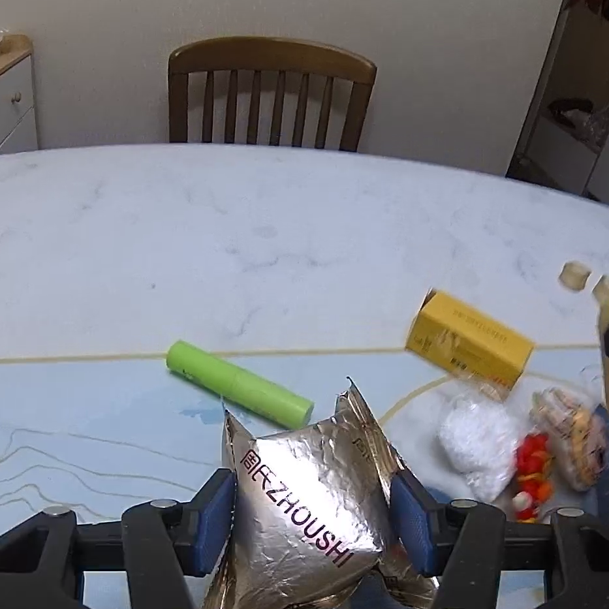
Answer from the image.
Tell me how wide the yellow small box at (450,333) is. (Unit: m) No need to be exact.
0.04
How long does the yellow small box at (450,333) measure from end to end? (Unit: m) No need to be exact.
0.07
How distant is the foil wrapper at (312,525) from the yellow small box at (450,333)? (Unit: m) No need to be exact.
0.18
